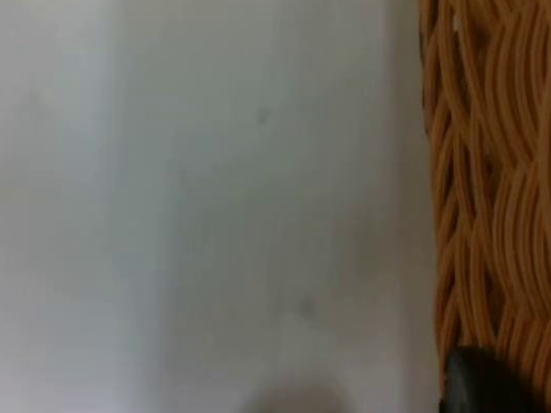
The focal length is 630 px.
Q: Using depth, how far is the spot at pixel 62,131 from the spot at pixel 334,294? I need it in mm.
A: Estimated: 91 mm.
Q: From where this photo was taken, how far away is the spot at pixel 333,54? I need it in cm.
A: I'd estimate 19.9 cm.
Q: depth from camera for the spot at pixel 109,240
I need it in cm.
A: 16.9 cm or so.
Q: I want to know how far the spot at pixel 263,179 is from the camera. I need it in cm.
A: 18.7 cm from the camera.
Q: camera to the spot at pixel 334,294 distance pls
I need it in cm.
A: Around 19.3 cm.
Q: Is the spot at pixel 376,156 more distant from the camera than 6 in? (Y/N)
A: Y.
